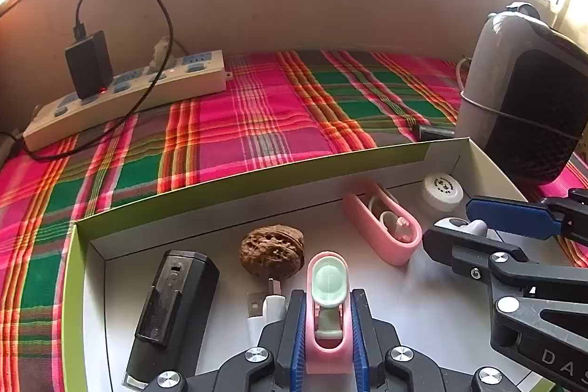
Across, is the walnut bigger than 0.7 in? yep
What's the spatial distance between the walnut at [271, 252] and the pink-and-mint clip at [328, 290]? roughly 1.1 in
Set the gripper width for the pink-and-mint clip at [328, 290]: how wide is it? roughly 0.7 in
What's the z-distance of the pink-and-mint clip at [328, 290] from the camera? roughly 4.4 in
